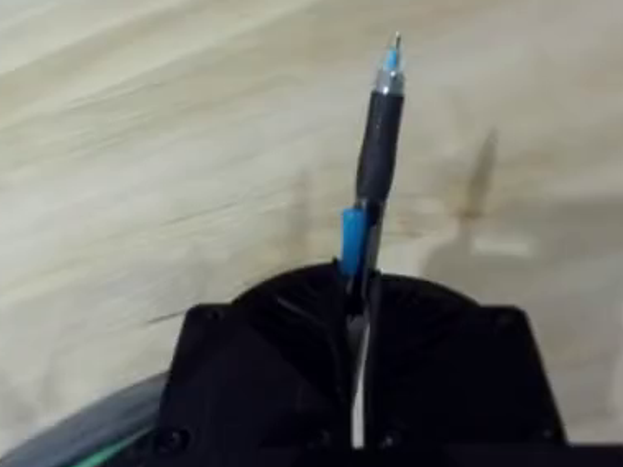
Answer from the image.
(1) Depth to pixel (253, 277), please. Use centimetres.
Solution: Estimated at 42.6 cm.
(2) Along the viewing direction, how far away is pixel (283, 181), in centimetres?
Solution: Depth: 42.8 cm.
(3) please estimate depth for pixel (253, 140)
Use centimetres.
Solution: Estimated at 43.8 cm.
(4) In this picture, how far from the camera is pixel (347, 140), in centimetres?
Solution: It's about 41.9 cm away.
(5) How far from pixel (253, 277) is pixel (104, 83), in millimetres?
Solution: Best guess: 196 mm.
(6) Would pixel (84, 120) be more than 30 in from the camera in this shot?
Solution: No
